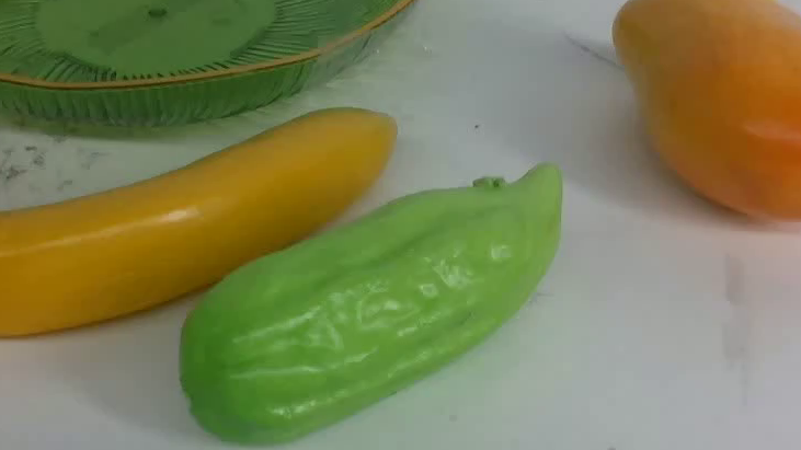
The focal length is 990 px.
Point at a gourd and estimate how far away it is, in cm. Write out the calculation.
Pixel: (375, 304)
Endpoints: (345, 223), (414, 382)
Apparent span = √((414 − 345)² + (382 − 223)²) = 173 px
True span ≈ 4.6 cm
Depth = focal length × true span ÷ apparent span = 990 × 4.6 ÷ 173 = 26.3 cm
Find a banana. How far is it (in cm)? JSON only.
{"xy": [124, 230], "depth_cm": 28.6}
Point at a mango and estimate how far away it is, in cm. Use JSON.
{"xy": [746, 97], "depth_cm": 30.6}
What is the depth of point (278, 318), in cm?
24.2
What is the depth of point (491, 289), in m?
0.266
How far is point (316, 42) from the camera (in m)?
0.413
